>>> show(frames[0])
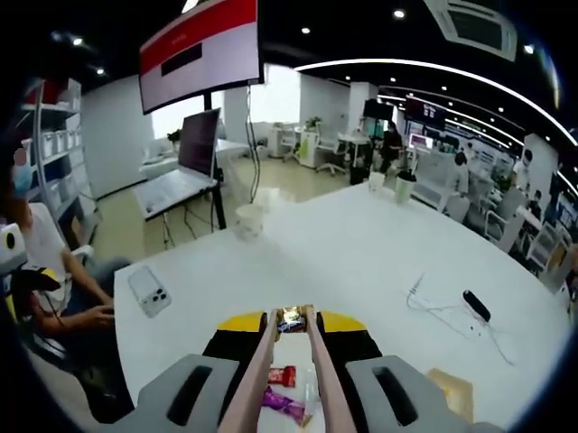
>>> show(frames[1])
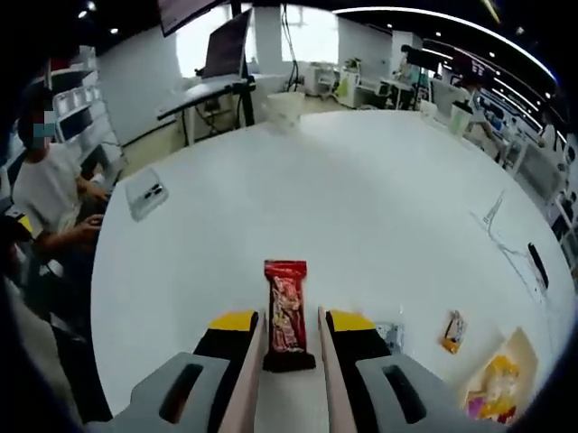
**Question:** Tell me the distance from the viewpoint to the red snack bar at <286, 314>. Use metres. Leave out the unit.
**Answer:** 0.13

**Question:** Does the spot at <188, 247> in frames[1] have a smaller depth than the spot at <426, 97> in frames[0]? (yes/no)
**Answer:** yes

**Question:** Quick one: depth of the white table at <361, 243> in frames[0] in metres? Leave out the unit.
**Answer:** 0.51

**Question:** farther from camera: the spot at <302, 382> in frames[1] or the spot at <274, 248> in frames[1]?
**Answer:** spot at <274, 248> in frames[1]

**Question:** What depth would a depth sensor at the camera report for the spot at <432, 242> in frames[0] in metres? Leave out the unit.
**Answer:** 0.52

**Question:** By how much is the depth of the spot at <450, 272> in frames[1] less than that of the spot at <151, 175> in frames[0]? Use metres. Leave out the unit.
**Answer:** 1.23

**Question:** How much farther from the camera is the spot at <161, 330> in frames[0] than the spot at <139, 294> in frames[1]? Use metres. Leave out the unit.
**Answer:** 0.11

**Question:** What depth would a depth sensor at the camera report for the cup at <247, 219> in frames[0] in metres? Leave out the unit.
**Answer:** 0.47

